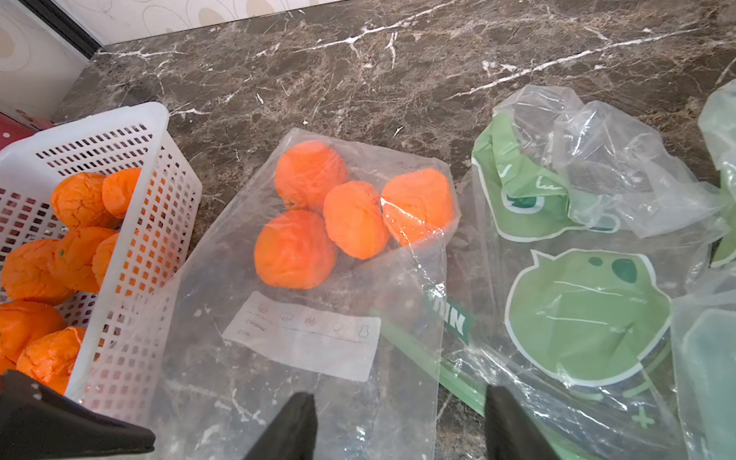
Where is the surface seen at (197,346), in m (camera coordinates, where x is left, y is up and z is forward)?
(0.176, -0.113, 0.377)

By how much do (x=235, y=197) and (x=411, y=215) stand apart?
25.8 centimetres

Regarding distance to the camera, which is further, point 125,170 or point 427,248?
point 125,170

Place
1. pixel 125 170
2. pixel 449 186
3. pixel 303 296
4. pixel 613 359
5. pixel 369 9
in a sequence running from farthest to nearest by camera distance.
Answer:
pixel 369 9
pixel 125 170
pixel 303 296
pixel 449 186
pixel 613 359

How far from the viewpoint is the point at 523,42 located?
1.301 ft

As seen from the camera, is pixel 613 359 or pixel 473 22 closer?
pixel 613 359

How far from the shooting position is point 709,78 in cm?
30.1

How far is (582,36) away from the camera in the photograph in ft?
1.218

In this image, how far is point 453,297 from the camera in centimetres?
30.6

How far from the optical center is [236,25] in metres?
0.626

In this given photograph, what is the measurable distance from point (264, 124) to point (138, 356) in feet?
0.980

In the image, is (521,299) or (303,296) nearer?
(521,299)

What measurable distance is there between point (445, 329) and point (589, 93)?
28.3cm

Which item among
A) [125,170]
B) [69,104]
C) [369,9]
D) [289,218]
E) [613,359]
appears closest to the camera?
[613,359]

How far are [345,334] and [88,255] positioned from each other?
0.951 feet

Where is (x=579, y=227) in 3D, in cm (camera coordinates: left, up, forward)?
(-19.2, 0.2, 28.8)

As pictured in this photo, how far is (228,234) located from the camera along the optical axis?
0.426 meters

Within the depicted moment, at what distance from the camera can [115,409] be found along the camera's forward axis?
0.316 meters

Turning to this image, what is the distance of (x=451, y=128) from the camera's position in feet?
1.251

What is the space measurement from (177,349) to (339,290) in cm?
18.7

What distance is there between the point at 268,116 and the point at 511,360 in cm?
42.5

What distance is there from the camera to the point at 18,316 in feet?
1.252

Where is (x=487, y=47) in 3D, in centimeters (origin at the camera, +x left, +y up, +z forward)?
(-15.5, 22.0, 41.3)
